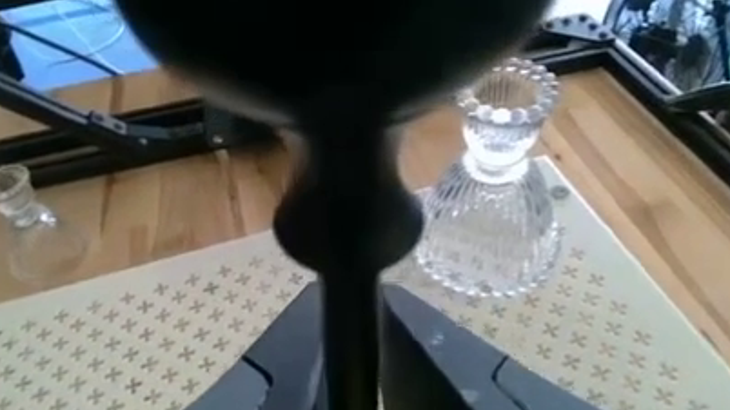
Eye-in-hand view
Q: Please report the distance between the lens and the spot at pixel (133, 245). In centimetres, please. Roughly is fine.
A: Depth: 51 cm.
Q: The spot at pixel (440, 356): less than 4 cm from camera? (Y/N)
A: N
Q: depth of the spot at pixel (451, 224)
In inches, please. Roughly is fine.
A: 11 in, roughly.
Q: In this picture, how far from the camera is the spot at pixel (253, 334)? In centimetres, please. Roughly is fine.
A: Depth: 26 cm.
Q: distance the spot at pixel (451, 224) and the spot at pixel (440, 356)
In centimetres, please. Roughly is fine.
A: Close to 20 cm.
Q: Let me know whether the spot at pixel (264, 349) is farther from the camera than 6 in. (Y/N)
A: N
